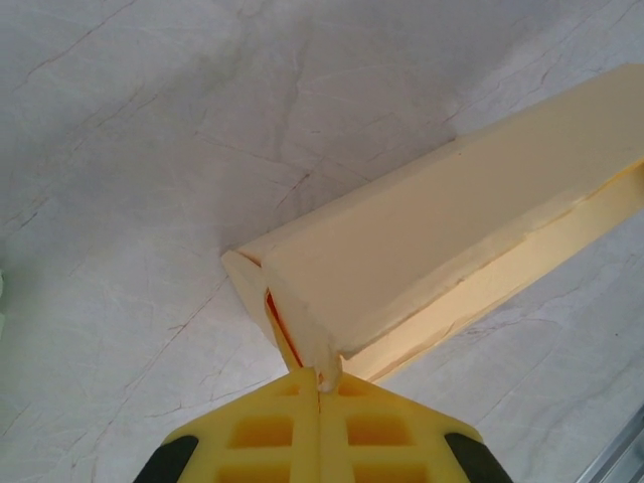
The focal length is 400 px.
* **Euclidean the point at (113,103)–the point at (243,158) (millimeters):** 62
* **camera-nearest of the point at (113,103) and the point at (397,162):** point at (113,103)
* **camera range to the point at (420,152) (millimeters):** 226
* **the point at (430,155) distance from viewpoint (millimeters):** 225
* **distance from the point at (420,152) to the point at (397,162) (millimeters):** 16
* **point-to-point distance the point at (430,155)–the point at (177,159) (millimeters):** 137
